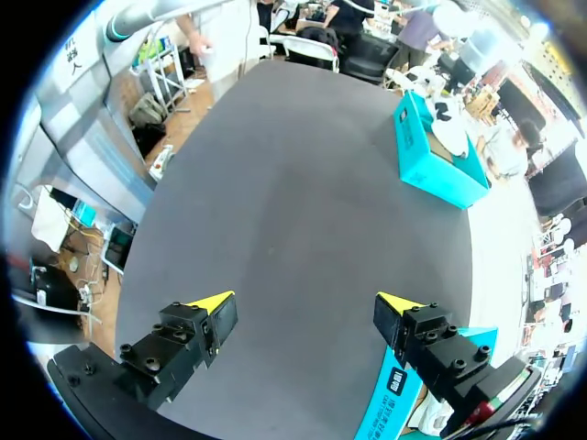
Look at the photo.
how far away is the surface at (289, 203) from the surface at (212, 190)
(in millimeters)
187 mm
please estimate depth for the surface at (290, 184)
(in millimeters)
446 mm
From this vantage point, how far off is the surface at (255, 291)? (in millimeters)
354 mm
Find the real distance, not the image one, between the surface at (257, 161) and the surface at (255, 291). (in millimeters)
307 mm
